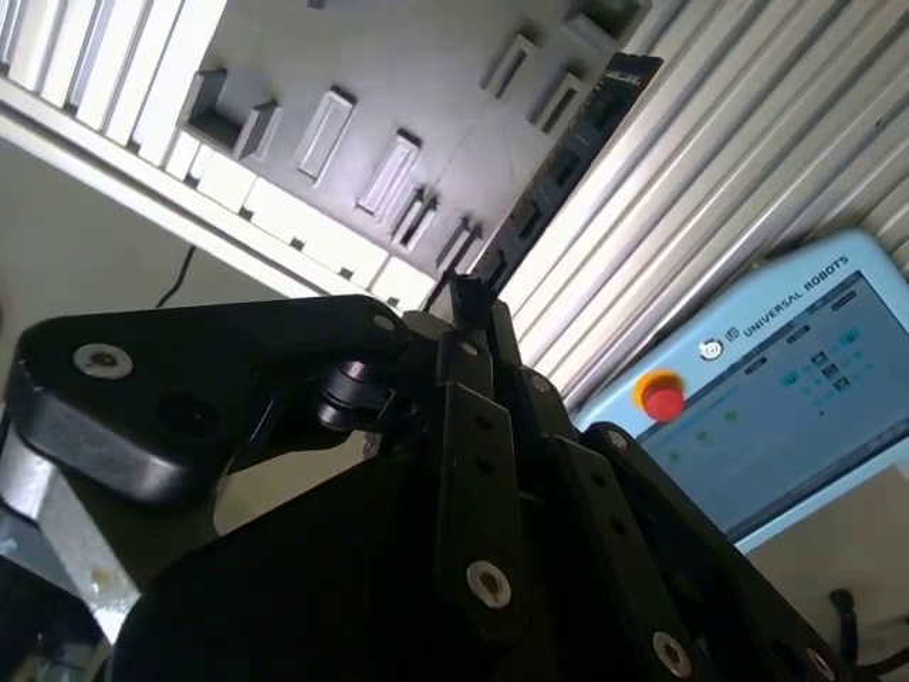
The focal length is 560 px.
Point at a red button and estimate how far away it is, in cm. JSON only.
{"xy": [663, 398], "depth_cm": 40.0}
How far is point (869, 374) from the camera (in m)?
0.420
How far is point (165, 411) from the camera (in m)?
0.069
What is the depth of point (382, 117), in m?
0.348
